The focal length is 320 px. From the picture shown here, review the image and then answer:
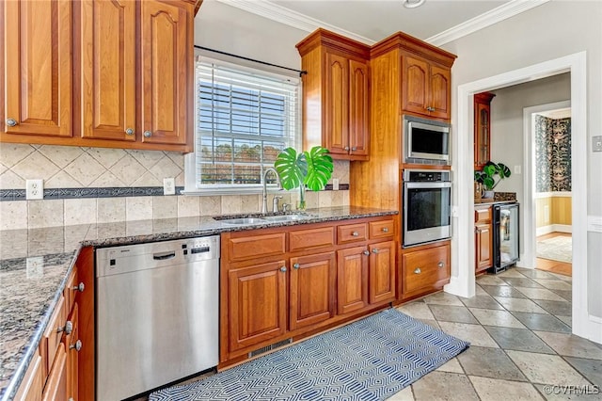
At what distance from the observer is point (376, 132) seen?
9.98 feet

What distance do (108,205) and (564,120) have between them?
8.21 meters

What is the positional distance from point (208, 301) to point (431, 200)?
226 centimetres

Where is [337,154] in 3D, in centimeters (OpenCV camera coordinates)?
(34, -42, 293)

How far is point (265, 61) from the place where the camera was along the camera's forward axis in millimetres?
2809

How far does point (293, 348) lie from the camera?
2.23m

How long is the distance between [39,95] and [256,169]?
1.52 metres

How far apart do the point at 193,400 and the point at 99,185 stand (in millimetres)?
1446

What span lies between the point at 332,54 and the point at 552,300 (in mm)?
3160

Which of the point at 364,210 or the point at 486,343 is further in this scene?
the point at 364,210

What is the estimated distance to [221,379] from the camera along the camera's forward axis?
1.88m

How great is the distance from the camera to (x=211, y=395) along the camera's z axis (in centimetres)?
175

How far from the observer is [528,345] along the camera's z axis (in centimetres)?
225

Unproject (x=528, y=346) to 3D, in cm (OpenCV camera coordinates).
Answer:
(161, 104, 223)

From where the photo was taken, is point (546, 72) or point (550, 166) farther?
point (550, 166)

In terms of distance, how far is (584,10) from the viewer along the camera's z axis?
92.6 inches

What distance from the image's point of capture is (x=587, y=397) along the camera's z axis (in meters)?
1.71

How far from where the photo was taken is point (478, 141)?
4.47 meters

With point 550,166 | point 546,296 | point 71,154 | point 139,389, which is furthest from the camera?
point 550,166

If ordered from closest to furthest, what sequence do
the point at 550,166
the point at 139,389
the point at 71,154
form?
the point at 139,389 < the point at 71,154 < the point at 550,166

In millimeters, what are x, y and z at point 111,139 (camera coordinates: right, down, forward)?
(-1110, -355, 1847)

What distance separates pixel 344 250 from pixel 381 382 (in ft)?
3.04

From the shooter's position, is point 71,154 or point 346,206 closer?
point 71,154
